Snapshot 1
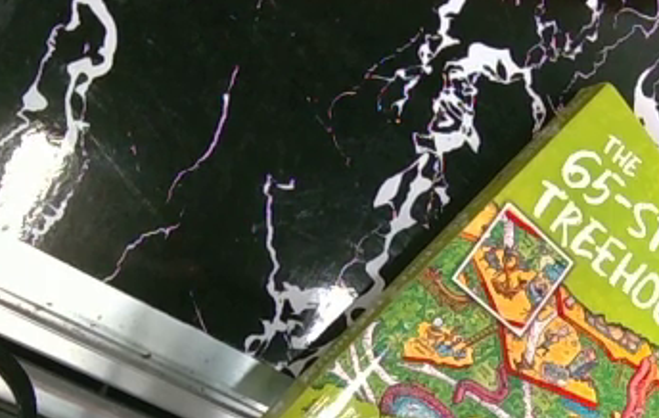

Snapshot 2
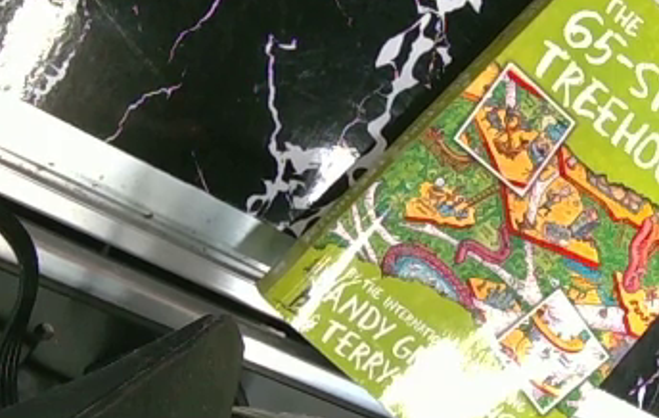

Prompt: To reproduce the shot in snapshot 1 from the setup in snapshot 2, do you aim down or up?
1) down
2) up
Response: 2

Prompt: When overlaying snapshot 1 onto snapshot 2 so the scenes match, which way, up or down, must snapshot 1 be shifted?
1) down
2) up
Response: 2

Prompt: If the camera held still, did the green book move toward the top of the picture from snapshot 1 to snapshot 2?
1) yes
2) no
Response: 1

